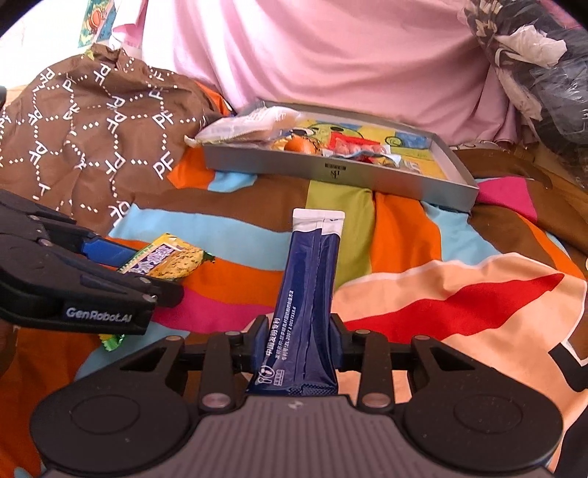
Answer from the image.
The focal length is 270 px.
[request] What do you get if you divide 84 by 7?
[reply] Dividing 84 by 7 gives 12.
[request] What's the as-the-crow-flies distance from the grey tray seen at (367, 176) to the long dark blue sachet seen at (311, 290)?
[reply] Roughly 19.2 centimeters
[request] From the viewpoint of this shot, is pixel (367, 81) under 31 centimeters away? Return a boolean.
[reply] False
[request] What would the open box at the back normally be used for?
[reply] Holding and carrying small items
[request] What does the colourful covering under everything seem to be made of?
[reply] Soft fabric
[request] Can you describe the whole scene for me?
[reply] A black robotic gripper is holding a narrow dark blue packet upright over a brightly patterned cloth. Behind it sits a grey open box with assorted items inside, and another black robotic arm reaches in from the left near a yellow and green packet. Pink fabric and a dark plastic bag are visible in the background.
